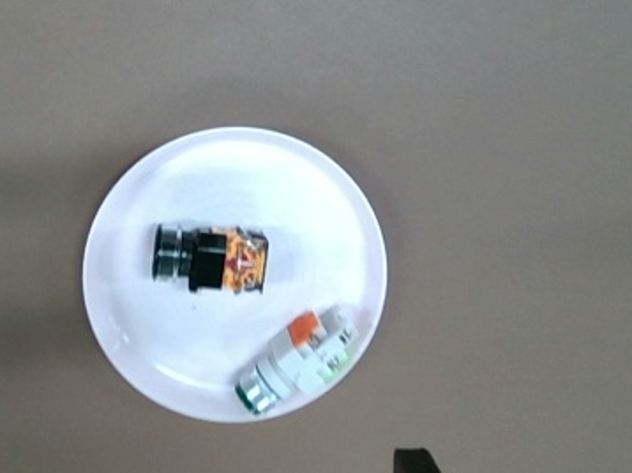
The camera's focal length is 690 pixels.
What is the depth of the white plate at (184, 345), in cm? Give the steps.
Physical span ≈ 18.5 cm
Edge pixels: (83, 274), (385, 274)
Apparent span = 385 - 83 = 302 px
Distance from the camera = focal length * physical span / apparent span = 690 * 18.5 / 302 = 42.3 cm
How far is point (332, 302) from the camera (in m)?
0.435
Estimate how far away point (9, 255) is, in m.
0.422
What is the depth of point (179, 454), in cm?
45.3
